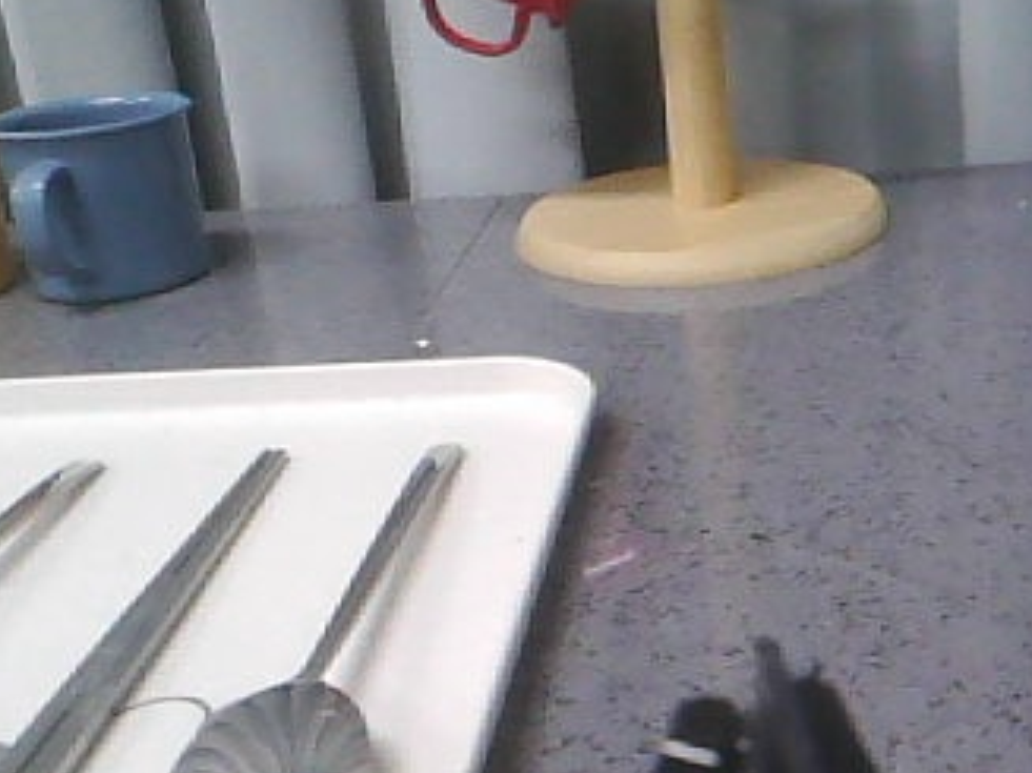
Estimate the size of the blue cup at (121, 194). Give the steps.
Actual size ≈ 7.2 cm
Endpoints: (10, 211), (197, 183)
Apparent size = √((197 − 10)² + (211 − 183)²) = 189 px
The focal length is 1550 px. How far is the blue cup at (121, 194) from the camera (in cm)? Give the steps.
Distance from the camera = focal length × actual size ÷ apparent size = 1550 × 7.2 ÷ 189 = 59.0 cm
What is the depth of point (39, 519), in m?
0.409
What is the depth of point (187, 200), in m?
0.612
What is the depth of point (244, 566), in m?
0.377
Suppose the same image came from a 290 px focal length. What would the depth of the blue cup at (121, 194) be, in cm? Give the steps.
Distance from the camera = focal length × actual size ÷ apparent size = 290 × 7.2 ÷ 189 = 11.0 cm
